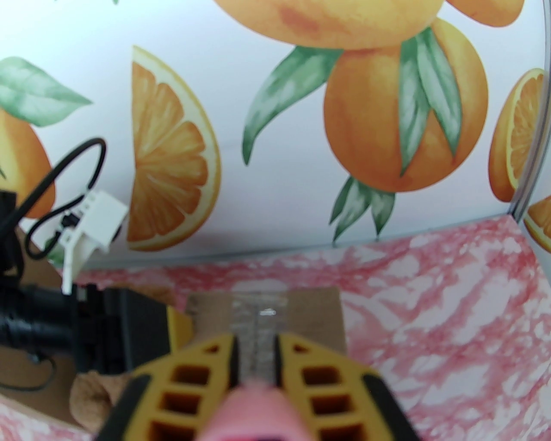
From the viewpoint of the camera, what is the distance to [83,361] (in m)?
0.13

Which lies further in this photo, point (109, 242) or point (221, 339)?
point (109, 242)

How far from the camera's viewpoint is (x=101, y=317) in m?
0.16

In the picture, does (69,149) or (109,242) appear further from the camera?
(69,149)

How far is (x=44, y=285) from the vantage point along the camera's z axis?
299mm

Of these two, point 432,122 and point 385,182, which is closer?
point 432,122

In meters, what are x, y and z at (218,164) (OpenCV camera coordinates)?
(-0.055, -0.058, 0.389)

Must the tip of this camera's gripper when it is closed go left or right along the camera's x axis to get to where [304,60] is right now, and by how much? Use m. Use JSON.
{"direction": "right", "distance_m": 0.050}

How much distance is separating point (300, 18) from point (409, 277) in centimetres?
38.3

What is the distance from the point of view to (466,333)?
0.929ft

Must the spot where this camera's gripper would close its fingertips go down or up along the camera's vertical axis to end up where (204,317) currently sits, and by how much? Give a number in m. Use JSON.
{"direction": "down", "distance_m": 0.045}

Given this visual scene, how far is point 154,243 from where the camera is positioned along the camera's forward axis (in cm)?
49.8

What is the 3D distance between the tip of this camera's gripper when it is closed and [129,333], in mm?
115

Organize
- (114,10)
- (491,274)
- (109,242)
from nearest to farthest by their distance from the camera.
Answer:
(109,242) < (114,10) < (491,274)

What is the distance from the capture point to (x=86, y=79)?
11.77 inches

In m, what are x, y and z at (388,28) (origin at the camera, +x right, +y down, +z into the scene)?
(0.152, -0.207, 0.253)

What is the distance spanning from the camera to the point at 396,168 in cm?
38.1

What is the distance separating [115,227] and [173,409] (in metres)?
0.19

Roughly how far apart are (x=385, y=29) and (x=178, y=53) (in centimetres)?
24.3

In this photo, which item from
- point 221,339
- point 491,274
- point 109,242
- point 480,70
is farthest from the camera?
point 491,274

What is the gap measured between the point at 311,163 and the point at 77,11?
0.39m

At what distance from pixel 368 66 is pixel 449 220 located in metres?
0.33

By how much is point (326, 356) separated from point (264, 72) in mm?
305

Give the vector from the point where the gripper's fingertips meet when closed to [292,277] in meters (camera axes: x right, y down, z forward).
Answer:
(0.050, 0.059, 0.339)

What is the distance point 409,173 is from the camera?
1.264ft

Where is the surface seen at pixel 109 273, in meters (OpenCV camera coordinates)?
(-0.293, 0.131, 0.498)

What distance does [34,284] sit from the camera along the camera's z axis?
158 mm
